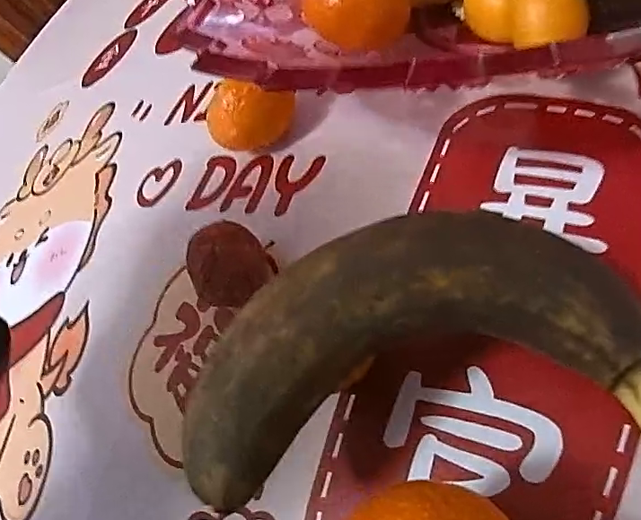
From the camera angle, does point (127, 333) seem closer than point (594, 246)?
No

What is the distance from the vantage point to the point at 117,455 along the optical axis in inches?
8.53

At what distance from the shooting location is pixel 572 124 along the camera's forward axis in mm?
192

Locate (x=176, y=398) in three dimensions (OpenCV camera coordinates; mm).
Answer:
(-60, 53, 213)

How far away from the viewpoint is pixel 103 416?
0.23m

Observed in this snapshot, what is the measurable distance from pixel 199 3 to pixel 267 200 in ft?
0.33

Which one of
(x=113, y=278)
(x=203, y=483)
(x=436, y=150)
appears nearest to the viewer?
(x=203, y=483)

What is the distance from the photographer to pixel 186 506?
189 mm

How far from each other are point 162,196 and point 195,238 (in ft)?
0.28

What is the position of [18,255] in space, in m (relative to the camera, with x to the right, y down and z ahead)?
(-0.210, -0.018, 0.343)

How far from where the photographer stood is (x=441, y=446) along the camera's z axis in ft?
0.51

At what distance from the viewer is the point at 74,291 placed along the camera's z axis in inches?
11.19

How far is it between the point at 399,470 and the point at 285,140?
161mm

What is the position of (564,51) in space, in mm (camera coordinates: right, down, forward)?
(55, -55, 120)

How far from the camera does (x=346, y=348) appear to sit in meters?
0.12

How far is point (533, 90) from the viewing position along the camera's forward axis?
0.684 feet

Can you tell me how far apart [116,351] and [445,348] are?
156 mm

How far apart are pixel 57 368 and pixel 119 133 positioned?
0.16m

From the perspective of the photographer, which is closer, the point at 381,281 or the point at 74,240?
the point at 381,281

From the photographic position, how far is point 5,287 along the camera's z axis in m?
0.34

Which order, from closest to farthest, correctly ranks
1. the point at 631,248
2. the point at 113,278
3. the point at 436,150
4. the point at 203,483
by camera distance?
1. the point at 203,483
2. the point at 631,248
3. the point at 436,150
4. the point at 113,278

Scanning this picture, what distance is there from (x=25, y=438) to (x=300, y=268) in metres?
0.21

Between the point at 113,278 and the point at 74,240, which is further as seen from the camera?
the point at 74,240
